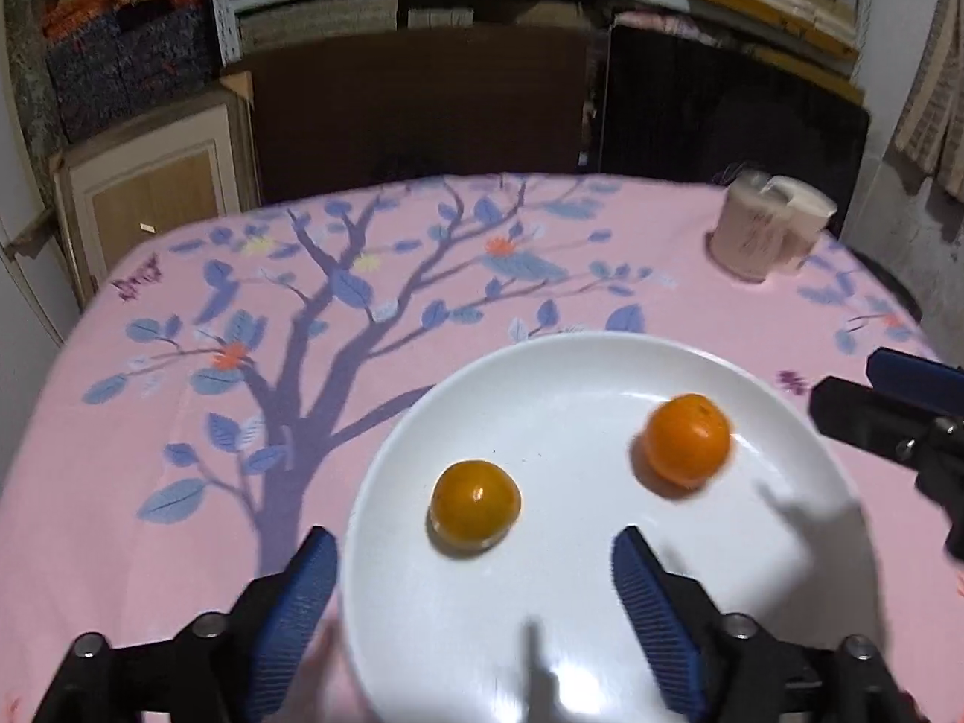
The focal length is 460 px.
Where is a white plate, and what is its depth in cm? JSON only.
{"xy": [801, 494], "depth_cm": 20.5}
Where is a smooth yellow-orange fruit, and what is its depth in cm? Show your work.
Position in the image: (475, 503)
Opposite edges: (431, 498), (516, 521)
Size in the image = √((516 − 431)² + (521 − 498)²) = 88 px
Physical size ≈ 3.6 cm
Depth = focal length × physical size / size in the image = 460 × 3.6 / 88 = 18.8 cm
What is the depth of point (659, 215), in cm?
41.5
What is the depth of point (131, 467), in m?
0.22
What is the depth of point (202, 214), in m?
0.93
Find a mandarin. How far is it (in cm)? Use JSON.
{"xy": [687, 440], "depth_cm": 19.7}
